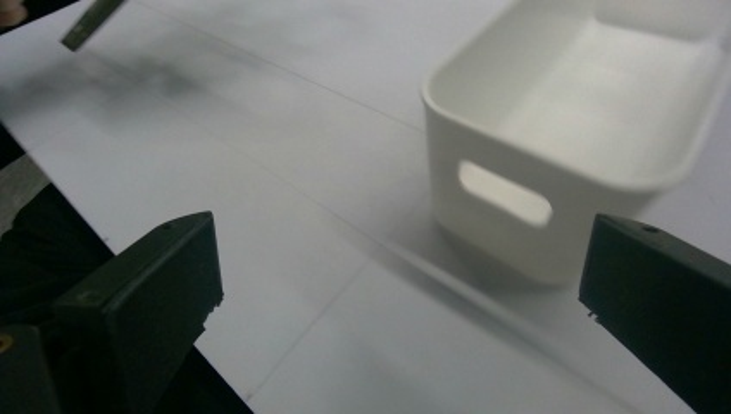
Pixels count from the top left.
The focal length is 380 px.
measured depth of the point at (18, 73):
15.9 in
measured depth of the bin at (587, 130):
10.1 in
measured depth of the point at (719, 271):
2.6 in
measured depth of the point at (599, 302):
3.5 in
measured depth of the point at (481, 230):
7.7 in
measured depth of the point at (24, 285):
9.5 in
